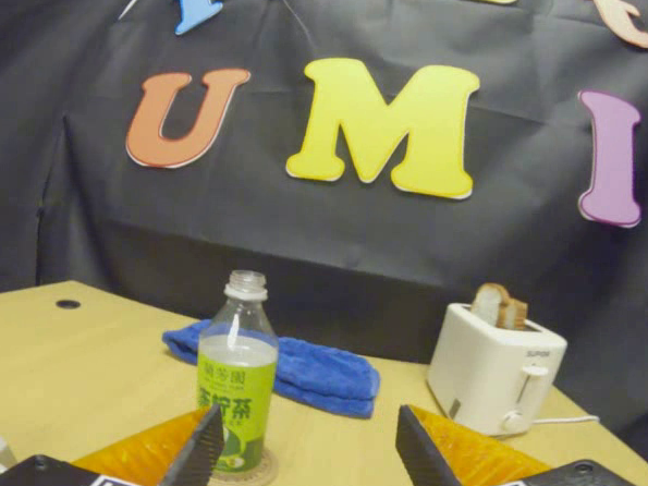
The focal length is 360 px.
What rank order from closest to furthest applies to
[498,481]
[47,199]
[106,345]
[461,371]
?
[498,481] < [461,371] < [106,345] < [47,199]

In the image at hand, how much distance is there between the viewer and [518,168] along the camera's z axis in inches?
21.36

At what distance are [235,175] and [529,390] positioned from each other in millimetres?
687

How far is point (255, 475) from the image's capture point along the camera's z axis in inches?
9.59

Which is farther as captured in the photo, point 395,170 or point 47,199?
point 47,199

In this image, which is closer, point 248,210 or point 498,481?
point 498,481

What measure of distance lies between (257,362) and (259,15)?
0.975 metres

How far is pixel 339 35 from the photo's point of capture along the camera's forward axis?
0.674 meters

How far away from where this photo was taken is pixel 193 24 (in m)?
0.825

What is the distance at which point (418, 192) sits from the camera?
60.2 centimetres

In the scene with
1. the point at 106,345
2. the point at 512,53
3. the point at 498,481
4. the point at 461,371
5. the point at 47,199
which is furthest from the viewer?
the point at 47,199

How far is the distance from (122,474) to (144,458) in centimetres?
1.4

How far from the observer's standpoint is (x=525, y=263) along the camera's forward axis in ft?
1.768

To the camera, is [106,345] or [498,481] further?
[106,345]

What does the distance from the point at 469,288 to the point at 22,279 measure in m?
1.226

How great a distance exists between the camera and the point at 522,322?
1.353 feet

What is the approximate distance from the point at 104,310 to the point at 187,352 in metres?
0.312

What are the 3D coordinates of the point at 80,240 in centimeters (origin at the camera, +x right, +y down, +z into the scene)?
(-71.8, -1.8, 84.4)

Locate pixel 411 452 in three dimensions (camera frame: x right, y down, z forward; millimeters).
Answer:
(36, 96, 114)

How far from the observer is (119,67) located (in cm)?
88.0

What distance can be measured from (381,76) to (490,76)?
226 mm

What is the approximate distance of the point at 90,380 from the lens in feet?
1.150

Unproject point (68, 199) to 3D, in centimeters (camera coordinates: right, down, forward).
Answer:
(-79.1, -16.3, 85.9)
